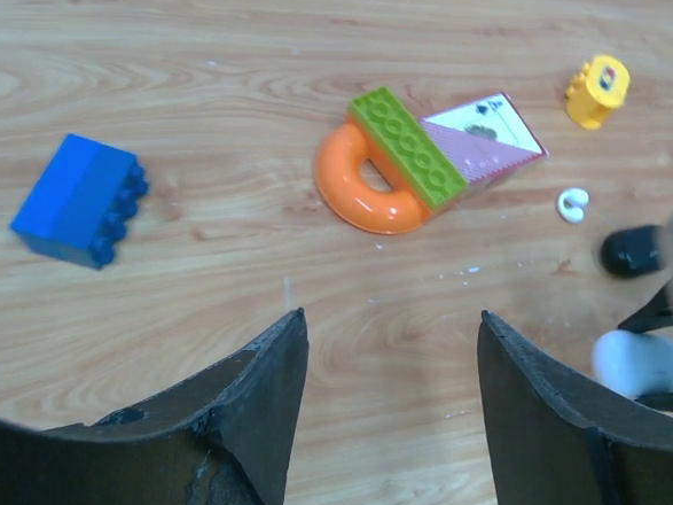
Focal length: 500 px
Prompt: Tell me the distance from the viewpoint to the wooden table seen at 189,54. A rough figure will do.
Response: 38 cm

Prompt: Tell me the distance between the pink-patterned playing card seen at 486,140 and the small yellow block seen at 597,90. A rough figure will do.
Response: 12 cm

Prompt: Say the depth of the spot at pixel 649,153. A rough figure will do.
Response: 42 cm

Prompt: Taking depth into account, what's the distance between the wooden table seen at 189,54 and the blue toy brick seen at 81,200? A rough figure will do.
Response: 15 cm

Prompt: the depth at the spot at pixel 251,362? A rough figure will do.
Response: 11 cm

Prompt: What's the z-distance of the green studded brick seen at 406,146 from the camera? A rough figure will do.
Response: 35 cm

